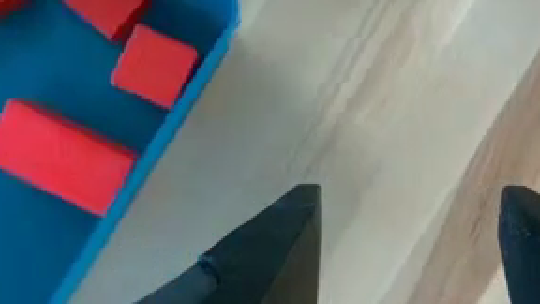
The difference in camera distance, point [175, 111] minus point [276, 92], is -2.0 inches.
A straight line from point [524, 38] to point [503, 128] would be 2.0 inches long.
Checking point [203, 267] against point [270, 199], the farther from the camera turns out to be point [270, 199].
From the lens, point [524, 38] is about 11.9 inches away.
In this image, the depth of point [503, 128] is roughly 12.0 inches.
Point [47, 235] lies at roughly 12.3 inches from the camera.
